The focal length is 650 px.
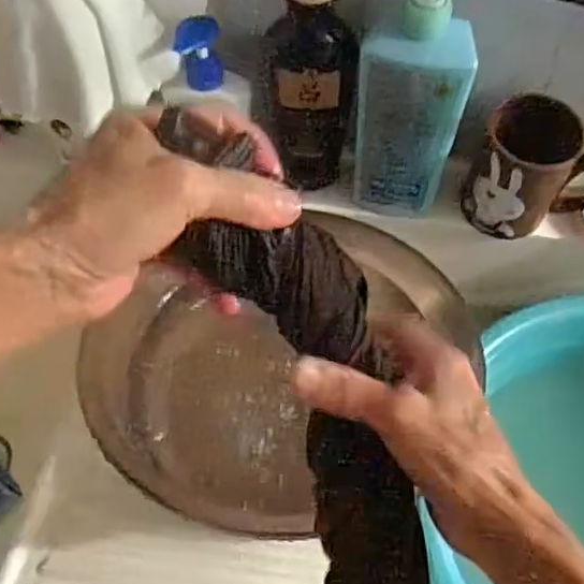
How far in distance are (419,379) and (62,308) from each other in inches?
6.17

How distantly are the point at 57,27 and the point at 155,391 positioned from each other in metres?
0.285

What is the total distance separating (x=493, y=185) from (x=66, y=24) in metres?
0.356

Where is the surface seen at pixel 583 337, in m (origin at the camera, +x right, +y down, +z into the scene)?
(0.293, 0.046, 0.642)

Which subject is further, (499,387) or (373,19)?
(499,387)

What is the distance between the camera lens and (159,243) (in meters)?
0.254

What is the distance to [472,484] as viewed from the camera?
26.5cm

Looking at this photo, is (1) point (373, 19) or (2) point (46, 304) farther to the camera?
(1) point (373, 19)

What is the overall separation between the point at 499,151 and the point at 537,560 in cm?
36.5

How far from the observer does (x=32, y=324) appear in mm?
251

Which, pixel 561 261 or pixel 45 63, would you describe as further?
pixel 561 261

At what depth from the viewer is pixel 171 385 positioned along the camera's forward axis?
1.810ft

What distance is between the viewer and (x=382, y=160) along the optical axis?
0.571 meters

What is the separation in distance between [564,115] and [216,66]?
0.940ft

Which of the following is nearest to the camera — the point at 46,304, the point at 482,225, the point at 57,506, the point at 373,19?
the point at 46,304

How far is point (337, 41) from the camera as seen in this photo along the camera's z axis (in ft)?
1.650

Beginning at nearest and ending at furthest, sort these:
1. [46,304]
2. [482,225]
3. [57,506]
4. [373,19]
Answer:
1. [46,304]
2. [373,19]
3. [57,506]
4. [482,225]

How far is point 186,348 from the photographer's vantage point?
570 mm

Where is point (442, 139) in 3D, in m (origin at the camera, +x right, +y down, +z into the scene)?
(0.126, -0.128, 0.537)

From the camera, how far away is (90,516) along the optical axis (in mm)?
532

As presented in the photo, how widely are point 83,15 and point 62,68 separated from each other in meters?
0.042

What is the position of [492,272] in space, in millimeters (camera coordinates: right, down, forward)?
(208, -21, 666)

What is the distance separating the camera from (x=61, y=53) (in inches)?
18.74
